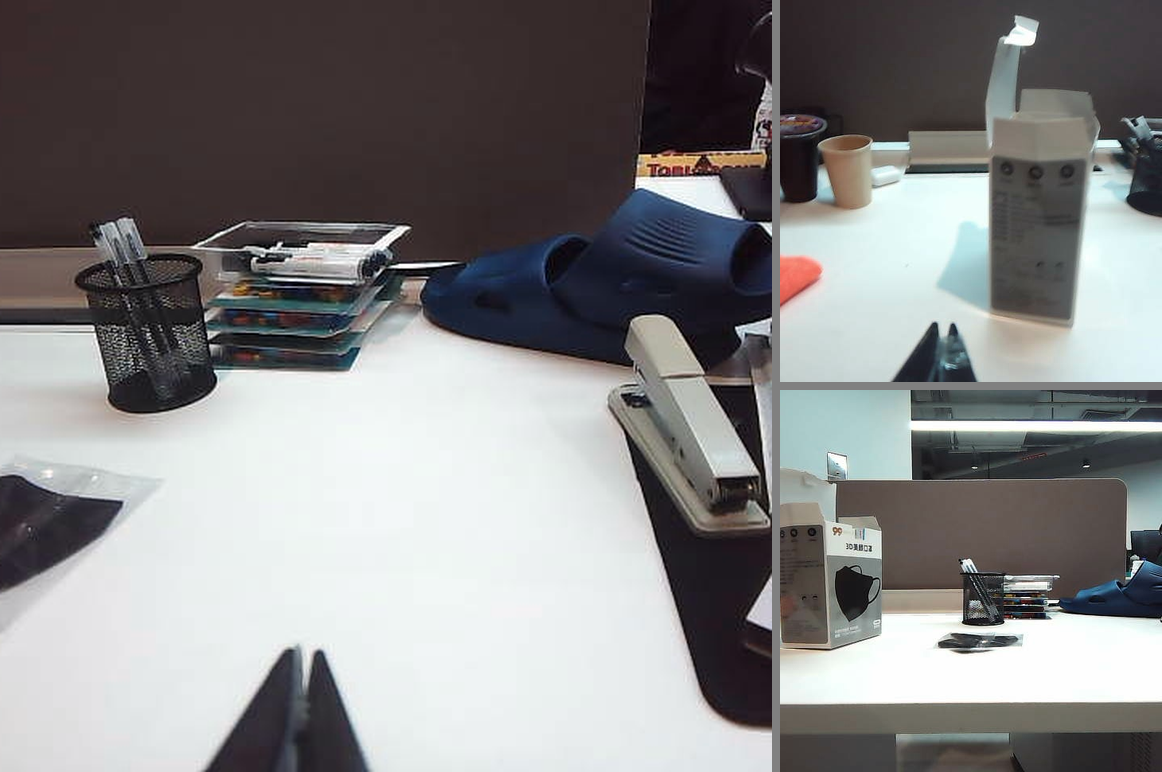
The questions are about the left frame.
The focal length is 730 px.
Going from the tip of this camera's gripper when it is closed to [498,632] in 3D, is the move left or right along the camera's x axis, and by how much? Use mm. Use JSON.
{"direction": "right", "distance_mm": 61}

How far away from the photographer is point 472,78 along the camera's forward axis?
26.96 inches

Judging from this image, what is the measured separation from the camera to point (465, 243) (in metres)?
0.756

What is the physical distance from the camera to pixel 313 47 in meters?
0.695

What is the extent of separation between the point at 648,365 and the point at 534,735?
240 millimetres

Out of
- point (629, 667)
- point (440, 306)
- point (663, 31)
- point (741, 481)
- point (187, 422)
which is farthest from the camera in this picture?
point (663, 31)

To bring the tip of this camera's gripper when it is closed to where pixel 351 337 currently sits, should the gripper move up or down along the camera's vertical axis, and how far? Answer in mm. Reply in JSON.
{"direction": "up", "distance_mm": 78}

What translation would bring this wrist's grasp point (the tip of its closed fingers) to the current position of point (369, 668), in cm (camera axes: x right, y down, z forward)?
(0.4, 8.3, 21.7)

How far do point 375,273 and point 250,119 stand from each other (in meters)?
0.228

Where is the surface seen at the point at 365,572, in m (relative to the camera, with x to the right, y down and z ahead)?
(-0.010, 0.093, 0.367)

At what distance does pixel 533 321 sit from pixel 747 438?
19.2 centimetres

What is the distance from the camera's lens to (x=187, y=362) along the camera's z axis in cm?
54.9

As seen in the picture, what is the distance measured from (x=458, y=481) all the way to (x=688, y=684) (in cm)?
17.1

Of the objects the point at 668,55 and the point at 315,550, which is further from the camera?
the point at 668,55

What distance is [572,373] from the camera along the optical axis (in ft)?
1.841

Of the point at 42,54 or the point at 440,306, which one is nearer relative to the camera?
the point at 440,306

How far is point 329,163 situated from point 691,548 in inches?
20.69

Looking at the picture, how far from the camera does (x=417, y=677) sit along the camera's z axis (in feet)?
1.006

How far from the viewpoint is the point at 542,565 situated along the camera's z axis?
0.365 m

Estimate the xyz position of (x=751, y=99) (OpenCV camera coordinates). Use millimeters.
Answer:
(1094, -860, 2219)

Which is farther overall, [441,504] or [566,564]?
[441,504]

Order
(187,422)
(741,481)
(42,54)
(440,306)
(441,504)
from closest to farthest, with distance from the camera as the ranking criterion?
(741,481) → (441,504) → (187,422) → (440,306) → (42,54)

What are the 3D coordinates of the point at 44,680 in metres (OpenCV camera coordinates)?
(-0.149, 0.128, 0.317)

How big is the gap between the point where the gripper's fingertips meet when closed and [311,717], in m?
0.014

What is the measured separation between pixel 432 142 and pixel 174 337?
337mm

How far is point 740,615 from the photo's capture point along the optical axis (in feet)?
1.064

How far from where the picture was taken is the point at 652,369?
0.437 meters
